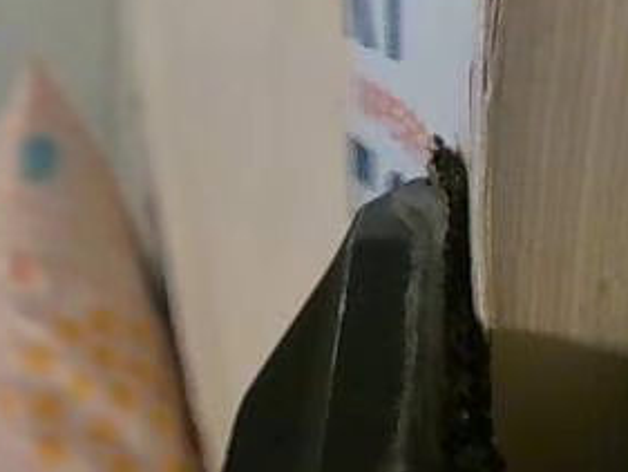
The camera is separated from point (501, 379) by 0.07 metres.
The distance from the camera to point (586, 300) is 0.07 metres.
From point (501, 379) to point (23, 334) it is 0.49 metres.
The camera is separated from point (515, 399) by 0.07 metres.
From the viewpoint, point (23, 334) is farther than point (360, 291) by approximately 0.46 metres.
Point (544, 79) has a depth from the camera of 0.07 metres.
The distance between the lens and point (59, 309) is 0.55 metres.
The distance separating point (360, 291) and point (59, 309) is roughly 0.50 metres.
